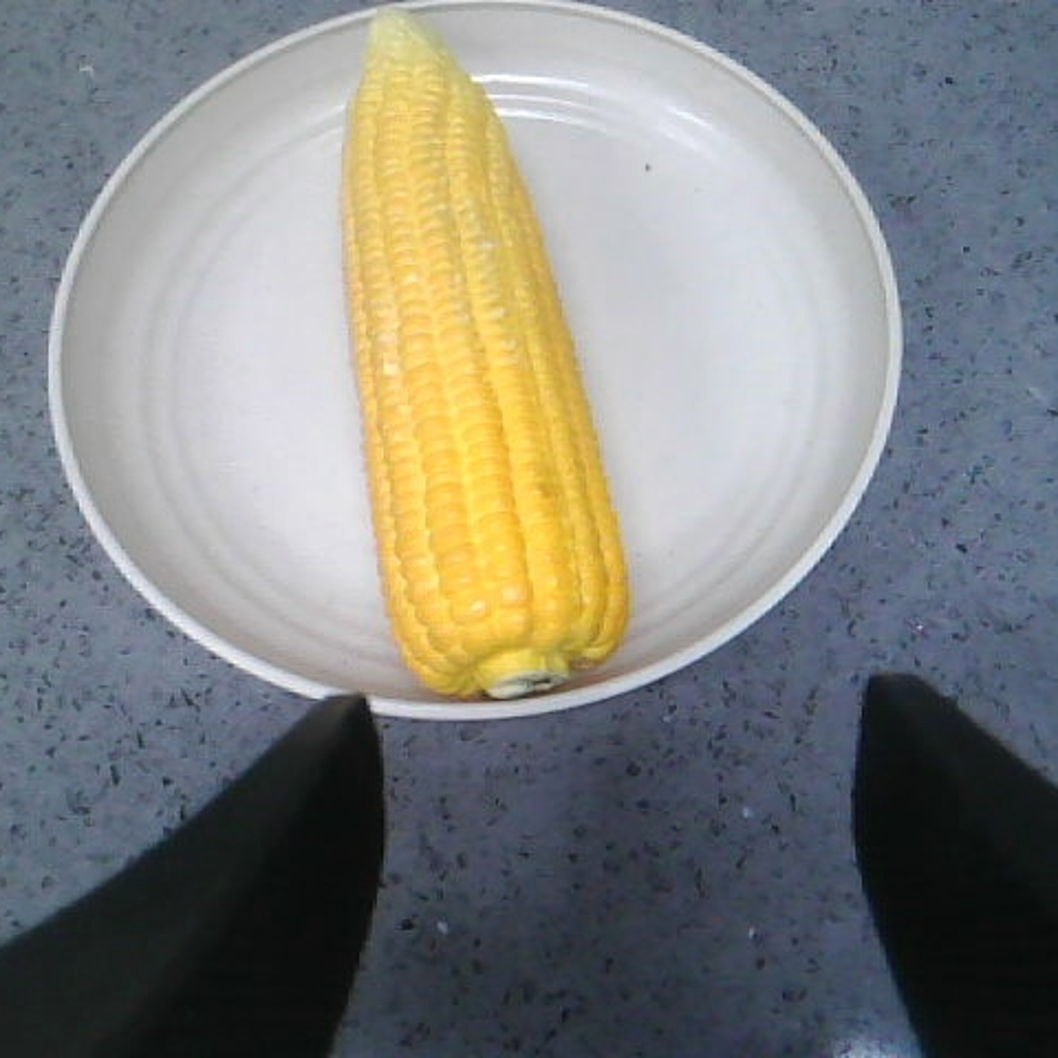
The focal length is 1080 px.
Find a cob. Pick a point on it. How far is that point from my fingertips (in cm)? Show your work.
Where the fingertips would meet: at (620, 751), depth: about 12.0 cm
Cob: at (501, 563), depth: about 20.0 cm
Forward = object depth - fingertip depth = 20.0 - 12.0 = 8.0 cm
Right of the fingertips: about -2.2 cm
Down from the fingertips: about -1.5 cm
Straight-line distance = sqrt(forward^2 + right^2 + down^2) = sqrt(8.0^2 + (-2.2)^2 + (-1.5)^2) = 8.4 cm
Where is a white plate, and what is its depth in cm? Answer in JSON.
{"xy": [721, 263], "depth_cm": 28.4}
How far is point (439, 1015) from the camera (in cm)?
21.4
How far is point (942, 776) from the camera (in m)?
0.09
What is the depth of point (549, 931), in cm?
22.1
